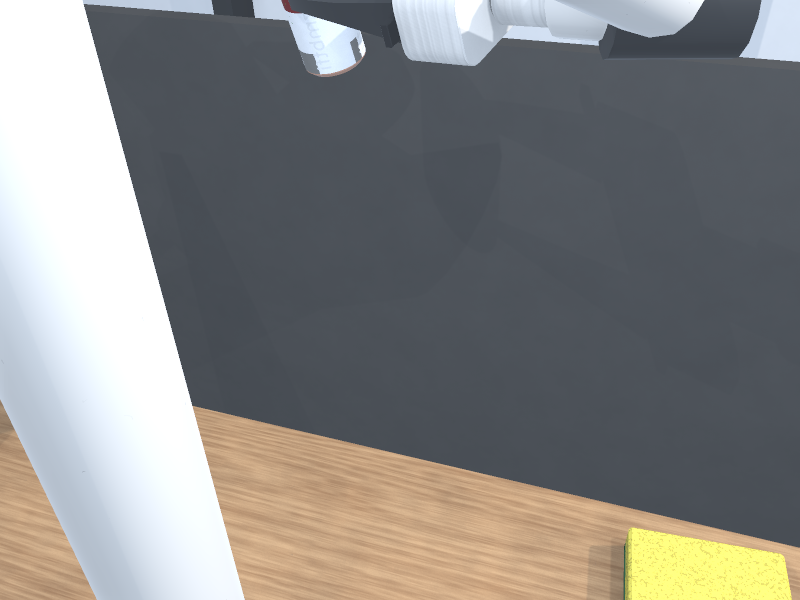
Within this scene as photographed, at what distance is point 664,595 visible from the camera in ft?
1.62

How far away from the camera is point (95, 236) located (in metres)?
0.19

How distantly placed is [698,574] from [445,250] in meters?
0.44

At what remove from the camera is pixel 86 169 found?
0.599 ft

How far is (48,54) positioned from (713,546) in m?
0.52

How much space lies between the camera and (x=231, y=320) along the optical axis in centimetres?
102.1

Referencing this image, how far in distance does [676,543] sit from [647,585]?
0.04 m

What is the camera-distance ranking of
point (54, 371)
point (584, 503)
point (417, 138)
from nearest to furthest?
point (54, 371), point (584, 503), point (417, 138)

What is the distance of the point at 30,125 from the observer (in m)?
0.17

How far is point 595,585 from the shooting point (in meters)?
0.53

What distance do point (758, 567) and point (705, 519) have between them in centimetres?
49.9

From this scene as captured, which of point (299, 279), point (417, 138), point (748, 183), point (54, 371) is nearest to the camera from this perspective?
point (54, 371)

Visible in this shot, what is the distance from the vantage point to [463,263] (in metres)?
0.84

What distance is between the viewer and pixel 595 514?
0.57m

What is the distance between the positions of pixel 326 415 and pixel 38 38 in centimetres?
94.9

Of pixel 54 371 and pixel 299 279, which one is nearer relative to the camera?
pixel 54 371

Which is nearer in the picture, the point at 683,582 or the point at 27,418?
the point at 27,418

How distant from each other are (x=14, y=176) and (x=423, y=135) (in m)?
0.61

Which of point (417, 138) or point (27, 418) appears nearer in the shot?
point (27, 418)

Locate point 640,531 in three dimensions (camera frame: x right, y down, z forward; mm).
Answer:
(171, 164, 532)

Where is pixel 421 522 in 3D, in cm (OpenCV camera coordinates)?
(1.6, 17.0, 57.1)

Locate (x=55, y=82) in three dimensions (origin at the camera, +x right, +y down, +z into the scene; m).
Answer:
(-0.077, -0.049, 0.168)

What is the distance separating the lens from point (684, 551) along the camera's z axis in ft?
1.70
